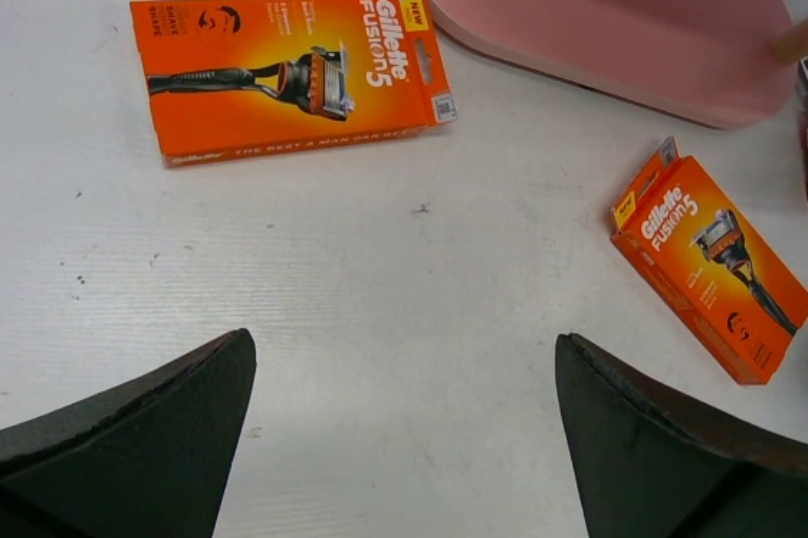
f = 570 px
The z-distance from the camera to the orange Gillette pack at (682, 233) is 0.450m.
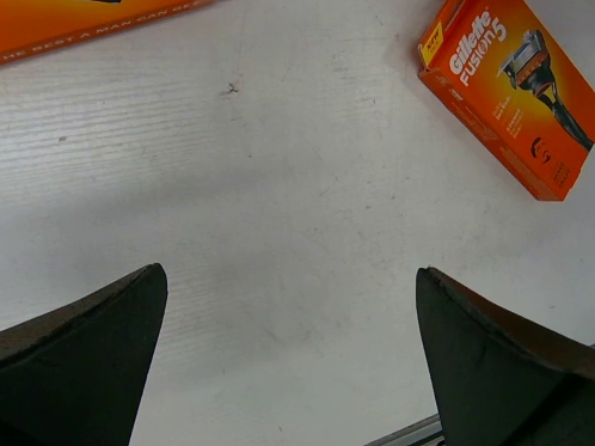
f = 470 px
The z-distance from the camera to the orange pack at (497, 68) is 0.367m.
